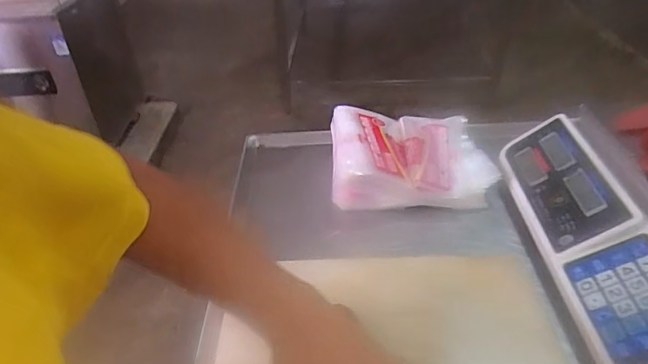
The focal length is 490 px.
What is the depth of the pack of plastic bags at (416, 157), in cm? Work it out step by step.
Endpoints: (333, 173), (500, 174)
Actual span ≈ 22.0 cm
Span in the image = sqrt((500 - 333)^2 + (174 - 173)^2) = 167 px
Distance = focal length * actual span / span in the image = 490 * 22.0 / 167 = 64.6 cm
